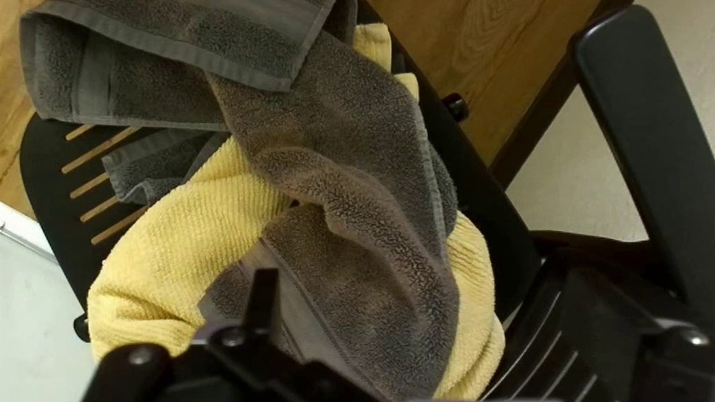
Input: What distance separates point x=649, y=181 from the camera in cm?
Output: 34.6 centimeters
Input: Quick one: depth of point x=329, y=290 in cm?
Output: 46.1 centimeters
Input: is point x=661, y=157 behind point x=529, y=83 depth-wise
Output: no
Input: how far away is point x=699, y=67 from the camera in this shot
Measure in cm.
Output: 70.7 centimeters
Input: Okay, point x=120, y=371 versus point x=315, y=262: which one's closer to the camera?
Output: point x=120, y=371
Input: How far apart are point x=120, y=371 and point x=529, y=83 in real space, point to point in cm?
Output: 120.9 centimeters
